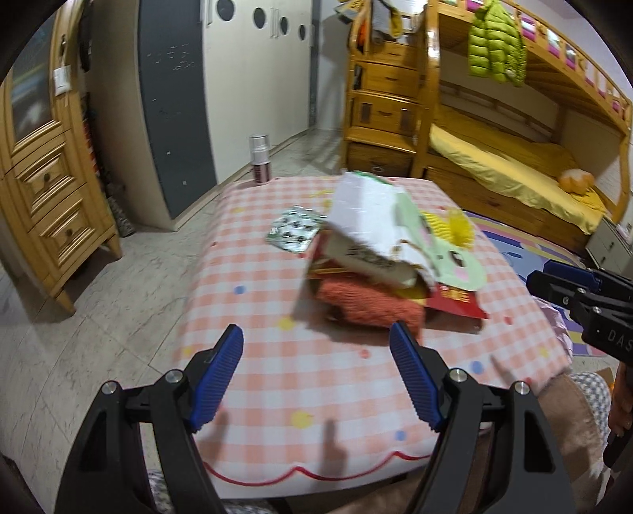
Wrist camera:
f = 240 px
**how far between the orange fuzzy cloth at (x=368, y=305) and the red box at (x=455, y=303)**
9.8 cm

**Is the distance from the camera to the pump bottle at (x=260, y=160) greater than the distance to the bunk bed at (x=506, y=170)?**
no

**The white padded mailer at (x=364, y=210): more than 30 cm from the lens or not?**
no

**closer one? the foil wrapper at (x=295, y=233) / the red box at (x=455, y=303)**
the red box

**Determine whether the orange fuzzy cloth at (x=368, y=305) or the point at (x=189, y=378) is closer to the camera.**
the point at (x=189, y=378)

**Report the depth value at the pink checked cloth at (x=277, y=380).**
17.8 cm

**From the camera's point of view, is the green cartoon-face sheet at (x=455, y=257) more than 40 cm away?**
no

